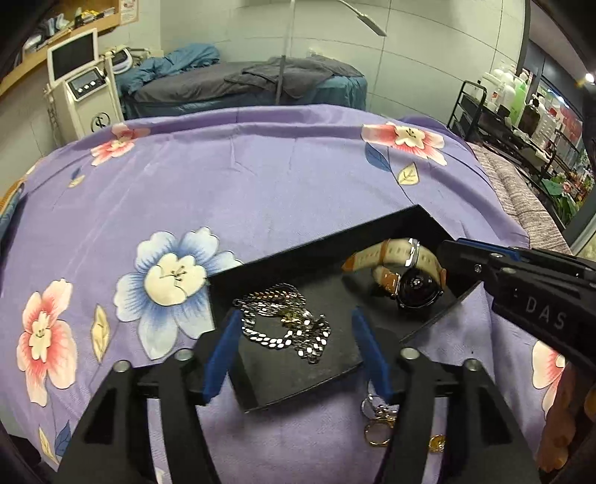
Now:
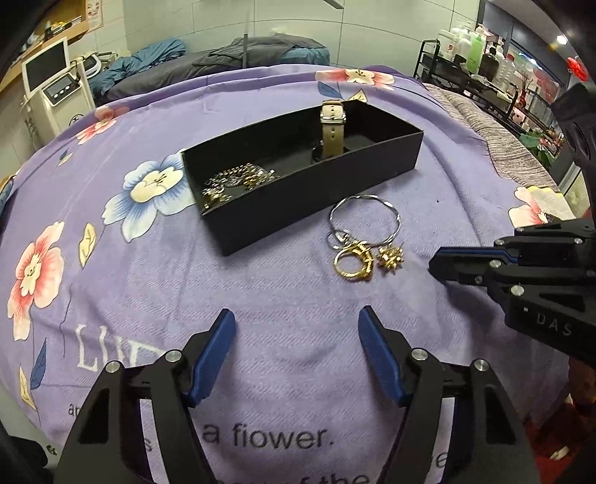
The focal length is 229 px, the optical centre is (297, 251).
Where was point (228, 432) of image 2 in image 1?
out of view
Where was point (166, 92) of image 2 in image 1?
[190, 121]
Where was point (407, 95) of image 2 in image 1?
[458, 171]
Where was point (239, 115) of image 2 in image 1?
[272, 184]
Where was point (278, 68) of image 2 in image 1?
[318, 110]
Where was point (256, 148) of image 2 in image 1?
[295, 269]
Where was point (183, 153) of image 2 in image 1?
[207, 280]
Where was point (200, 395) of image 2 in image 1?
on the gripper
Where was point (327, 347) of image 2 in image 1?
out of view
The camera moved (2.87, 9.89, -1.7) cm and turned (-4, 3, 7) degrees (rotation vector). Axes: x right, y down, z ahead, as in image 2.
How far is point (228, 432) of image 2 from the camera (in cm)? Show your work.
Match in image 1: out of view, so can't triangulate
Depth by eye ≈ 8.4 cm
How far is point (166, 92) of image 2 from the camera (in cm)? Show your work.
Match in image 1: (190, 121)
Lens distortion: too large to triangulate
Depth by eye ≈ 34.7 cm
